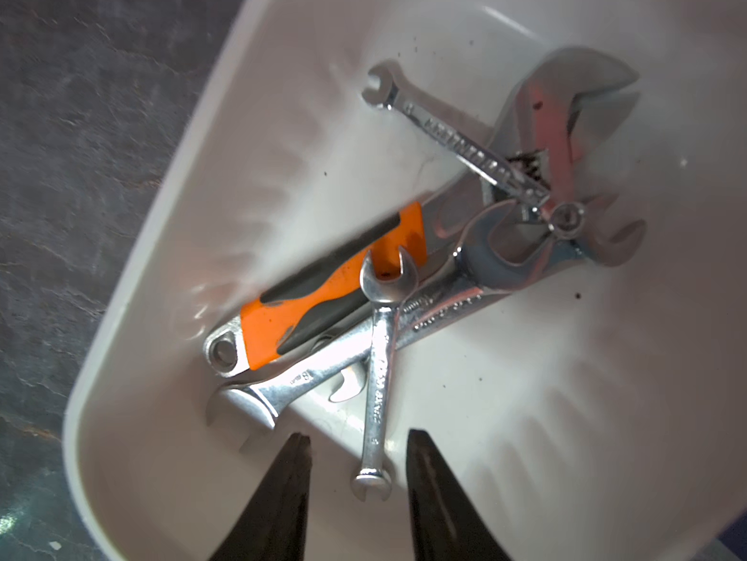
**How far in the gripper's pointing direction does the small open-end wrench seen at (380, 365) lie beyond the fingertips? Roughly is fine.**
Something like 5 centimeters.

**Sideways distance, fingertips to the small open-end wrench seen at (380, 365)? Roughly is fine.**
1 centimeter to the right.

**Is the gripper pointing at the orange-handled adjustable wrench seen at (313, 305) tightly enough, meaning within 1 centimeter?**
no

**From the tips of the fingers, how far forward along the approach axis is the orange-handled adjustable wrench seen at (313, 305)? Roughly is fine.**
6 centimeters ahead.

